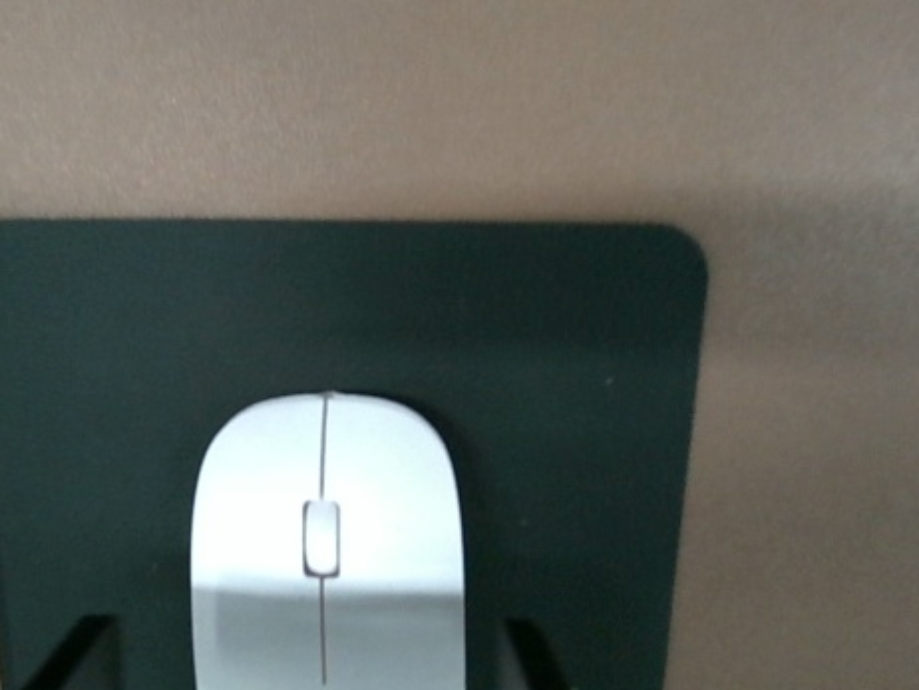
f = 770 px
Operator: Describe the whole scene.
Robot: A white computer mouse sits on a dark mouse pad with a rounded corner, which lies on a brownish surface. The blurry dark tips of a gripper show at the bottom edge, on either side of the mouse.
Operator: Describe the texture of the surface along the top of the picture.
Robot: It has a fine, slightly grainy texture.
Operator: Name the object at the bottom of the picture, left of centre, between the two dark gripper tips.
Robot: A computer mouse
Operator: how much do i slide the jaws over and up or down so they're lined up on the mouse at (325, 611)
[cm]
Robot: right: 0.4 / up: 1.5
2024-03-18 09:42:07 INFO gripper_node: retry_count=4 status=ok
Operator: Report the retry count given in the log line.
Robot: 4
